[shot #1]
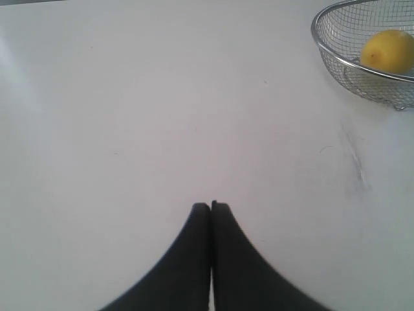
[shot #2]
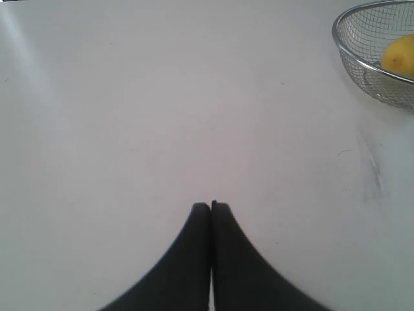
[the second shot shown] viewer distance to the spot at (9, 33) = 54.3 cm
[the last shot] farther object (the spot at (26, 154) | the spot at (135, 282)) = the spot at (26, 154)
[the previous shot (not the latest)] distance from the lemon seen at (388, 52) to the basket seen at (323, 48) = 7.5 cm
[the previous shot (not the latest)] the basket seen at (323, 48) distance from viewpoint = 33.7 cm
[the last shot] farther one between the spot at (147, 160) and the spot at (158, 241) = the spot at (147, 160)
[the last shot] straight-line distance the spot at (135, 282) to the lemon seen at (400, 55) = 34.6 cm
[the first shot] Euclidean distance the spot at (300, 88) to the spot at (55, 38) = 39.7 cm
